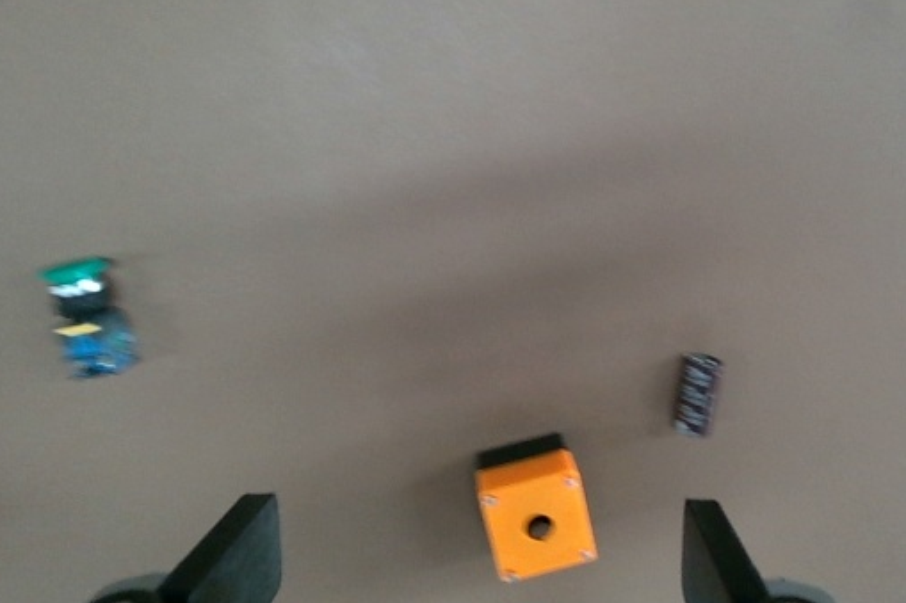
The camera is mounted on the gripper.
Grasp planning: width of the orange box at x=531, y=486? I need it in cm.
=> 7.7 cm
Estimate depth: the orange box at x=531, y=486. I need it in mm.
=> 499 mm
